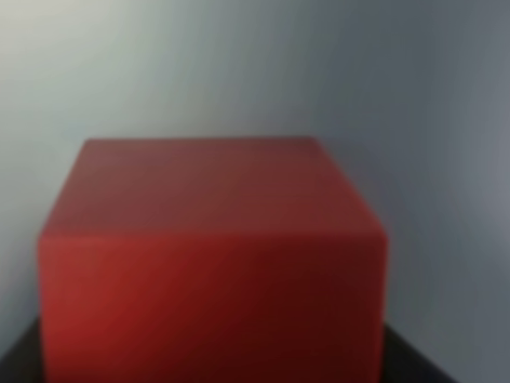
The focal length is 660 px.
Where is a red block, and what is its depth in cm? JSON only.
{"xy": [213, 268], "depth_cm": 8.9}
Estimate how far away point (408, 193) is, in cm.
12.5
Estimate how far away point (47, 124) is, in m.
0.12
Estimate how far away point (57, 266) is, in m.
0.09
